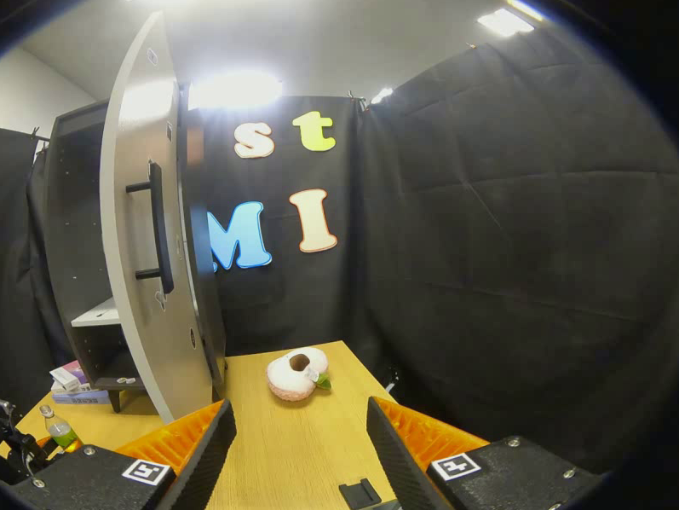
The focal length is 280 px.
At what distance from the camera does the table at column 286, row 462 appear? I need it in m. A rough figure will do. Roughly 0.39 m.
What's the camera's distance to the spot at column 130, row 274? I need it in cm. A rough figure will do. Roughly 18 cm.
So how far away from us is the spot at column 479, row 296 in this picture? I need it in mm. Roughly 683 mm.
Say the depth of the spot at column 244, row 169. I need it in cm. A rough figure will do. Roughly 101 cm.
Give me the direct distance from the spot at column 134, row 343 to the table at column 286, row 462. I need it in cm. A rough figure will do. Roughly 46 cm.
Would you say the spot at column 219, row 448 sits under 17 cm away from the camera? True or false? True.
